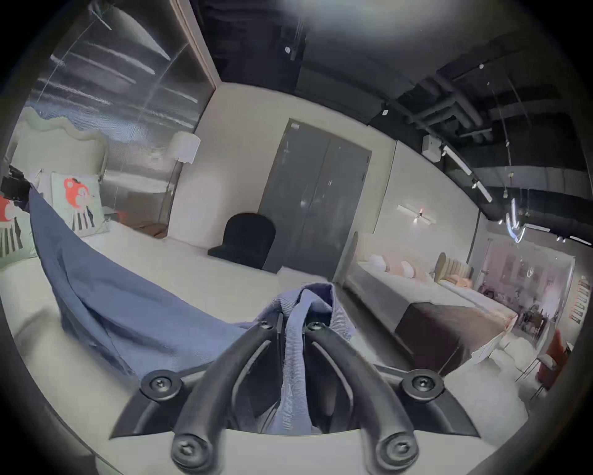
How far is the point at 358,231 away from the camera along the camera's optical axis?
107.87 inches

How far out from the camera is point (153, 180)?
5.278ft

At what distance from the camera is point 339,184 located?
256.7cm

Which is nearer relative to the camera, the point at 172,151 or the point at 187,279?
the point at 187,279

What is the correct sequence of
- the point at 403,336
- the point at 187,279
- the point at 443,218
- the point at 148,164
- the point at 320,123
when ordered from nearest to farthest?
the point at 187,279
the point at 403,336
the point at 148,164
the point at 320,123
the point at 443,218

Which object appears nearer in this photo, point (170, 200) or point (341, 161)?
point (170, 200)

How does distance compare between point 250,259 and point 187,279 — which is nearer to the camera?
point 187,279

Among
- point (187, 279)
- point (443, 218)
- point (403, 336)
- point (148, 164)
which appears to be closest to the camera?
point (187, 279)

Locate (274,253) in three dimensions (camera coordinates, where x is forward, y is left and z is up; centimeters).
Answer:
(261.3, 32.7, -22.0)

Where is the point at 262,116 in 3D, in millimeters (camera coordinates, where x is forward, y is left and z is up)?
(2210, 507, 1845)

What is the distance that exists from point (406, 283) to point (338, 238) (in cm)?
124.2

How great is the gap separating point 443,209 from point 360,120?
255.3cm

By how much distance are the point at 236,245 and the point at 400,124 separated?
3.550m

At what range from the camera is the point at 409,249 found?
274.0 cm

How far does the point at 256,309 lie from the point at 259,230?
42.85 inches

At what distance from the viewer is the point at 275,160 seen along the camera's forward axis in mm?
2369

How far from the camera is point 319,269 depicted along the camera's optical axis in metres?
2.779

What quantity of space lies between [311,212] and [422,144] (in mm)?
2812

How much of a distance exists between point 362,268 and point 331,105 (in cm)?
252.5

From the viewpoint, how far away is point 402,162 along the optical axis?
8.564ft

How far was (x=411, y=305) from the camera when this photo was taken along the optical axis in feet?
4.116

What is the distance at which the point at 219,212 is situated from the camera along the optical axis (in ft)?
7.695

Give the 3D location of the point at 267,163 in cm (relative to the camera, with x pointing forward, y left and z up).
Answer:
(235.7, 41.1, 108.1)
